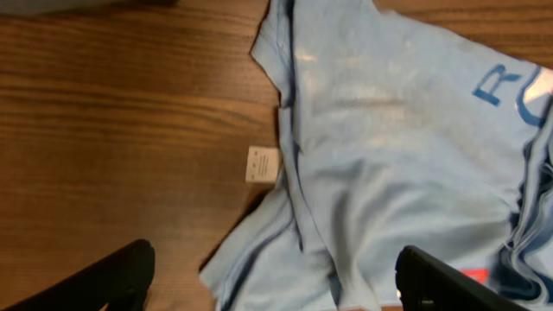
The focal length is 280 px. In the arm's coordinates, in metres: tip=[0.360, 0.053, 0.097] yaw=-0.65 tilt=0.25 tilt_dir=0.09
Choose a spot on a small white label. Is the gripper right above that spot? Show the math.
Small white label: at (261, 164)
Going straight down, the gripper lands at: (247, 161)
Gap right in the picture ≈ 0.010 m
Gap up in the picture ≈ -0.004 m
Picture right, in the arm's axes = (cos(yaw), sin(yaw)) = (cos(-0.65), sin(-0.65)) = (0.796, -0.605)
Picture up, in the arm's axes = (-sin(yaw), cos(yaw)) = (0.605, 0.796)
Move = gap right · picture right + gap up · picture up = 0.010 · (0.796, -0.605) + (-0.004) · (0.605, 0.796) = (0.006, -0.009) m
New position = tip + move = (0.360, 0.053) + (0.006, -0.009) = (0.366, 0.044) m
Length of the move = √(0.006² + (-0.009)²) = 0.011 m
Lined up (within 0.02 m)? 0.011 < 0.02, so yes
